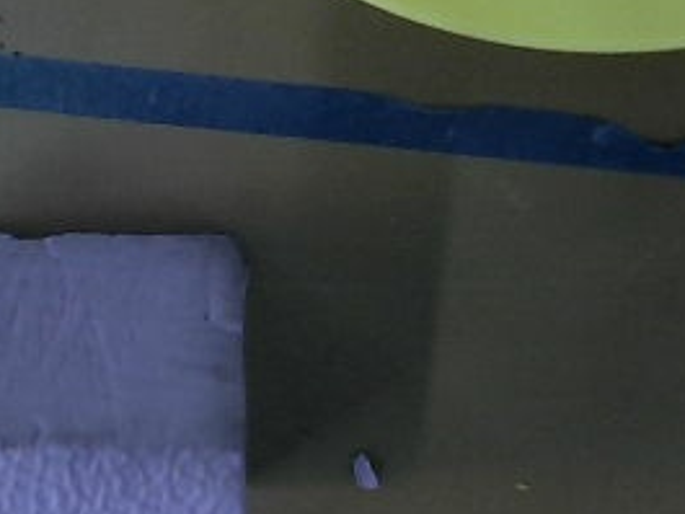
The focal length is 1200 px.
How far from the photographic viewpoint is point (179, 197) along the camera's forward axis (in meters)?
0.212

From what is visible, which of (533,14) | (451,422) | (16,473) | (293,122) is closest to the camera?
(16,473)

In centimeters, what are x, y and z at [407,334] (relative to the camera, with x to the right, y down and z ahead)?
(1.2, 1.4, 23.0)

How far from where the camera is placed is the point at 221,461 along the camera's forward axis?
6.46 inches

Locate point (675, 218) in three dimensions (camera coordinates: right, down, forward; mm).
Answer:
(59, -7, 223)

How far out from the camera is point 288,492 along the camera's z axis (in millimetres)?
245

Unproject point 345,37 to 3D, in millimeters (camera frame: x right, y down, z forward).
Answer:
(0, -37, 201)

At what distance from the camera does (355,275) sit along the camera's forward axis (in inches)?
8.77

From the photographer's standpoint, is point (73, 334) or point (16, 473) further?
point (73, 334)

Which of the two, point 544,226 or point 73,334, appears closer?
point 73,334

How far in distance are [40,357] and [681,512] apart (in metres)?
0.141

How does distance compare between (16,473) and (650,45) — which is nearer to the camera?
(16,473)

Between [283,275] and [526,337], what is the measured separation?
48 millimetres

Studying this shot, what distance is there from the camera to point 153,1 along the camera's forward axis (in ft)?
0.640

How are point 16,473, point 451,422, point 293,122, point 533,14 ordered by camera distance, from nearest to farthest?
1. point 16,473
2. point 533,14
3. point 293,122
4. point 451,422

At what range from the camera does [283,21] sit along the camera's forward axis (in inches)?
7.84

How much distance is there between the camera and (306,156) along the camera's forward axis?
0.692ft

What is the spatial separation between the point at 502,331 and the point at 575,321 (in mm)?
13

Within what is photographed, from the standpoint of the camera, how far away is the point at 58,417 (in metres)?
0.167

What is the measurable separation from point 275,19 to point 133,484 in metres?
0.081

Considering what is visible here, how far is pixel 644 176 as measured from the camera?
219 millimetres

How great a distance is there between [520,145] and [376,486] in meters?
0.077

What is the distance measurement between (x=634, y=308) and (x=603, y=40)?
0.066m
